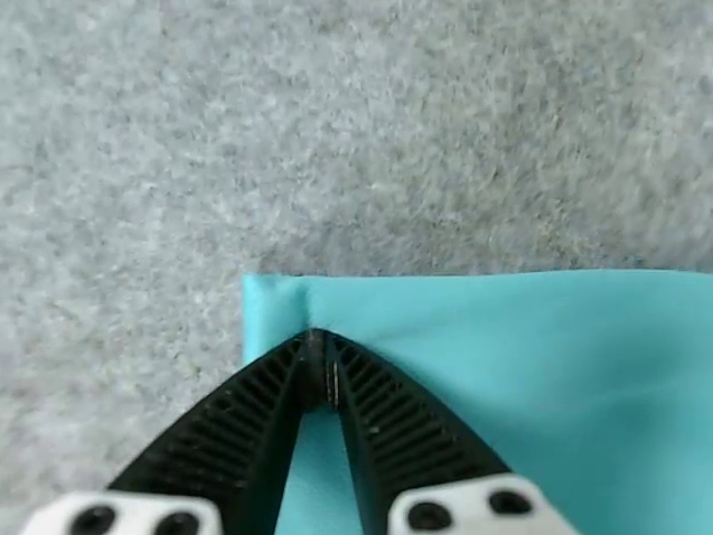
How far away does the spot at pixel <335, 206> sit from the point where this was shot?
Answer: roughly 11.9 cm
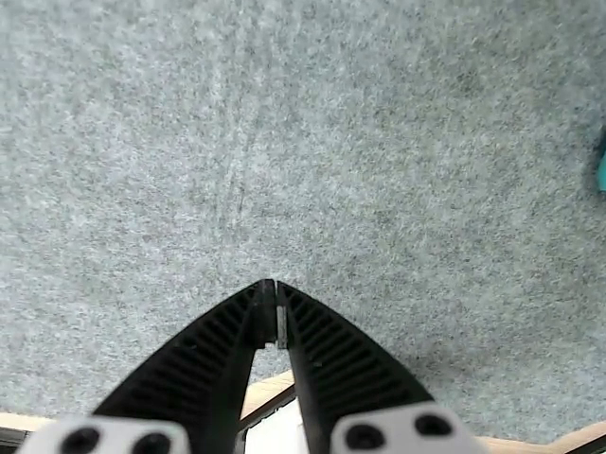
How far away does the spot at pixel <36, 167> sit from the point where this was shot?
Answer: roughly 19.8 cm
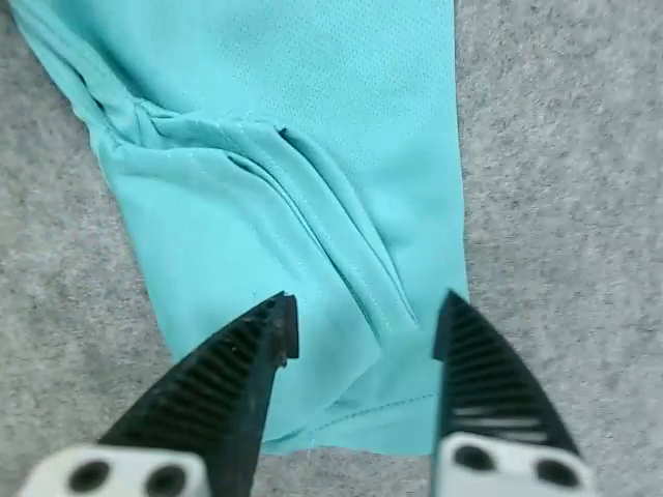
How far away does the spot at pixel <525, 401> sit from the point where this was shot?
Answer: roughly 8.8 cm
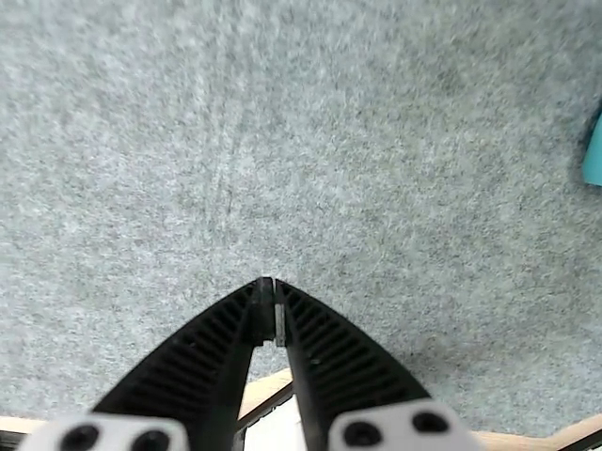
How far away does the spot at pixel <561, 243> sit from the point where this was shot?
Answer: roughly 22.3 cm
